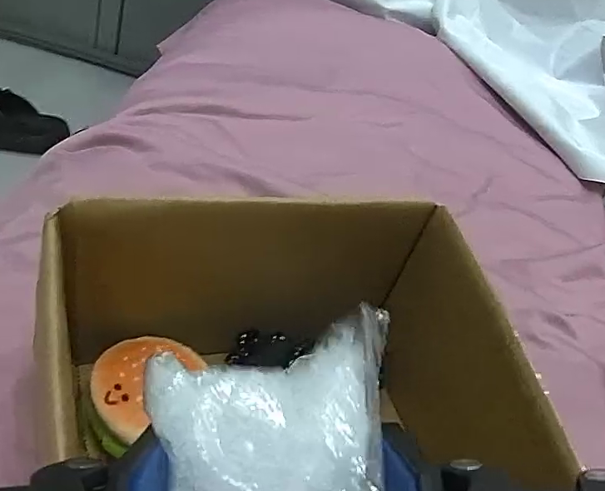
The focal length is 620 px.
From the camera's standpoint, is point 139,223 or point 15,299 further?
point 15,299

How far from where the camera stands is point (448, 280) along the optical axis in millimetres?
241

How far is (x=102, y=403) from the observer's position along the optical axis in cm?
21.4

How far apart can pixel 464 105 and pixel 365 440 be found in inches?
17.50

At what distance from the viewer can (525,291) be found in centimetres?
36.0

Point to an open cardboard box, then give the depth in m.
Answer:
(483,333), 0.222 m

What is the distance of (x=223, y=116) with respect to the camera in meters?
0.417

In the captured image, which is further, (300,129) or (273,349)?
(300,129)

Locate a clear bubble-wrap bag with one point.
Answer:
[275,466]

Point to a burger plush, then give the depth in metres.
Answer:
(121,391), 0.219 metres

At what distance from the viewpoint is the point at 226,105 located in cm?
42.3

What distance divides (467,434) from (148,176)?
8.97 inches

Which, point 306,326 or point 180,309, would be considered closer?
point 180,309

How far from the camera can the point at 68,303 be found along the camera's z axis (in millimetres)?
227

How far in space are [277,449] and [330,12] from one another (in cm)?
53.0

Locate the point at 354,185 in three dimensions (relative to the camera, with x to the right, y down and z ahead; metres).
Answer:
(0.033, -0.039, 0.398)

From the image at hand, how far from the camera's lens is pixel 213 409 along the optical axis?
132 millimetres

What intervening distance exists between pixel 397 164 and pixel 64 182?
22.3cm

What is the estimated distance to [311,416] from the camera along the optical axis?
0.423ft

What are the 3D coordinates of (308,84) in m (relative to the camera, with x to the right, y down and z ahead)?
(0.005, -0.126, 0.476)
